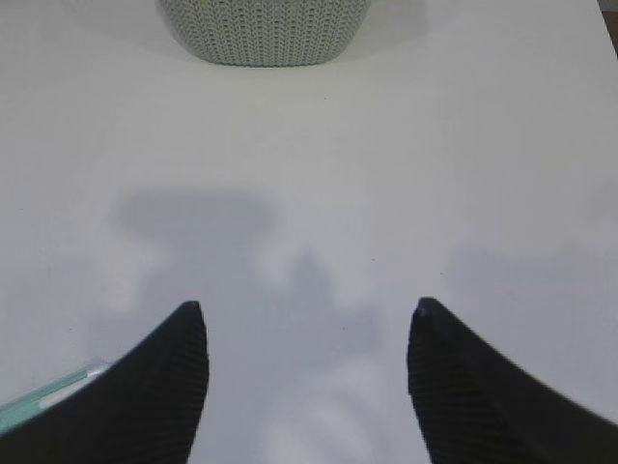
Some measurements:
**Question:** Is the basket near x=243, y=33 located on the left relative to the gripper in this image?
**Answer:** Yes

**Question:** How far must I push the gripper forward so the fingertips line up with the basket? In cm, please.
**Answer:** To be level with the basket, the gripper must still advance 22.6 centimeters.

